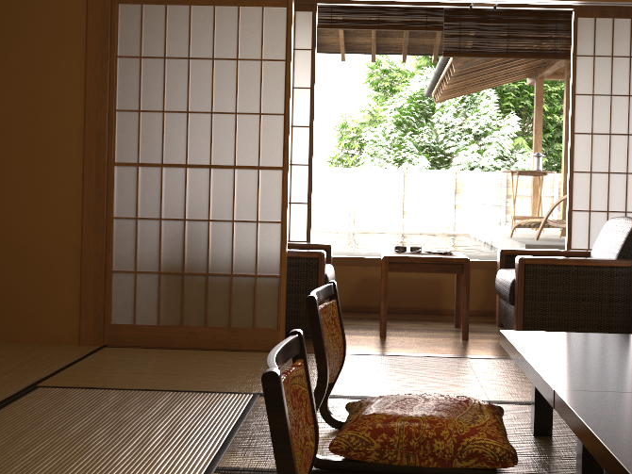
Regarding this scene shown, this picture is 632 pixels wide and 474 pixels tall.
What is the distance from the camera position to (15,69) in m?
4.63

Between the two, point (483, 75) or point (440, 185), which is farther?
point (440, 185)

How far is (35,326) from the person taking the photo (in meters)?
4.69

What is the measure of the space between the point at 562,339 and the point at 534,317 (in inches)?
72.7

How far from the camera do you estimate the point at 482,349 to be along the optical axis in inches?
188

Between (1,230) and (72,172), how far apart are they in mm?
503

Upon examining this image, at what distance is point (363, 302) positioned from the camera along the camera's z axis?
6.24 metres

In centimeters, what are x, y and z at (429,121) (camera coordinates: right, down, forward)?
(244, -249, 1777)

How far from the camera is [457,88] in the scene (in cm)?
998

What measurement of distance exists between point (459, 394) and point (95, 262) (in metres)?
2.14

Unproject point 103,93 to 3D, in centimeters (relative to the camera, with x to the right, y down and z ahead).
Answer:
(-115, -78, 459)

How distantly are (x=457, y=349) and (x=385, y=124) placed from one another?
46.5 feet

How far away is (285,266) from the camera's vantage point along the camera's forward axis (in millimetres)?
4588

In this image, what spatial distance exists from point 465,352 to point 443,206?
7.70m

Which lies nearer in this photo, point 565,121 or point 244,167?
point 244,167

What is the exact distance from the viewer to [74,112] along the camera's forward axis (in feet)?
15.2

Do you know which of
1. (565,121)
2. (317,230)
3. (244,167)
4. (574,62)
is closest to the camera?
(244,167)

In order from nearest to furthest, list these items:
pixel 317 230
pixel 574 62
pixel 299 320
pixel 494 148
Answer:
pixel 299 320 → pixel 574 62 → pixel 317 230 → pixel 494 148

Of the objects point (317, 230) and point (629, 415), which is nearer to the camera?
point (629, 415)

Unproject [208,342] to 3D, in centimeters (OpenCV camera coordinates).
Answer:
(-58, 58, 464)

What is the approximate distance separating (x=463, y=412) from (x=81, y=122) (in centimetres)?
284

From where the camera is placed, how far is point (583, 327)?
189 inches

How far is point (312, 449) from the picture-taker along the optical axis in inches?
75.6
